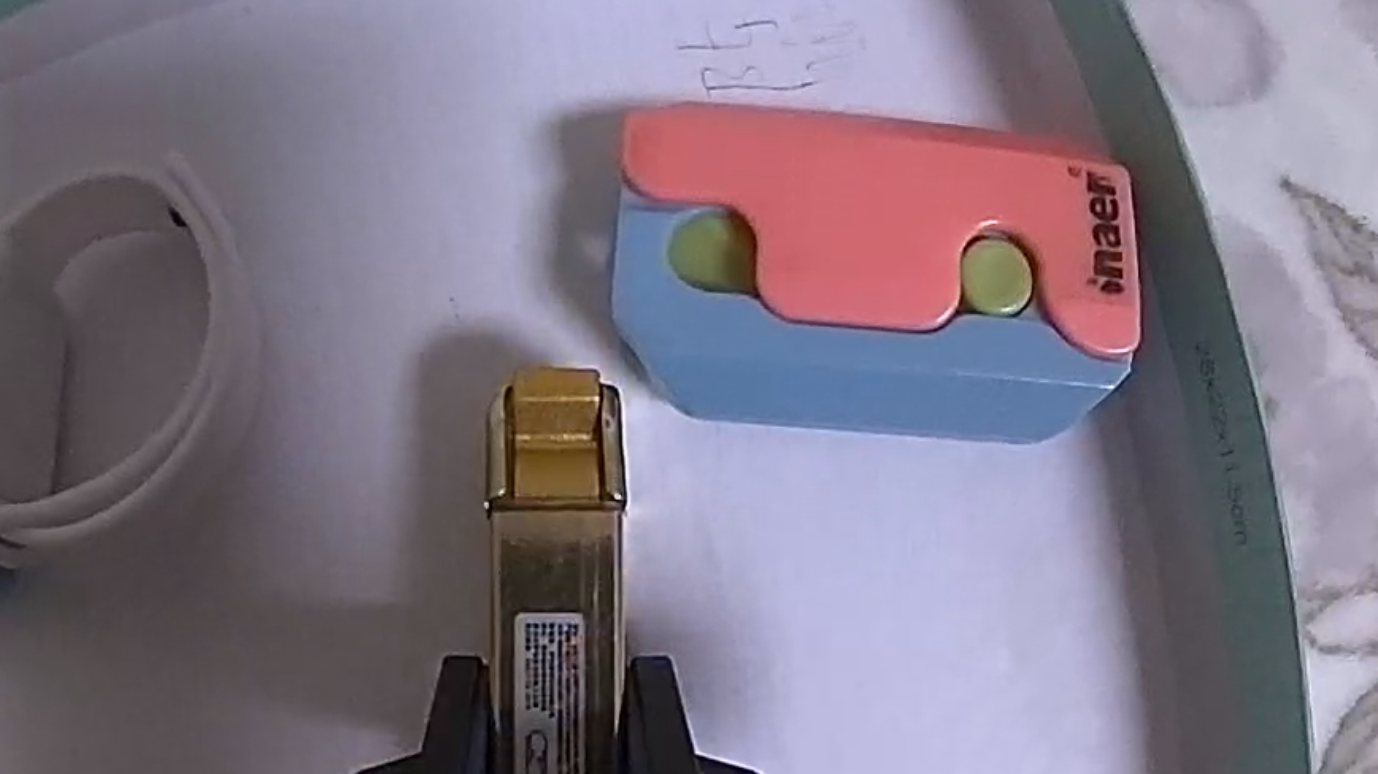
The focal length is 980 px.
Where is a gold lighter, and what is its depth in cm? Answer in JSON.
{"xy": [556, 424], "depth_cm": 11.8}
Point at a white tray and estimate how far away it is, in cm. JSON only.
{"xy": [1015, 682], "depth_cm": 12.5}
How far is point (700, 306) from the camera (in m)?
0.119
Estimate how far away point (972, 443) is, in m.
0.130
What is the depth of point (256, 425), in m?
0.145
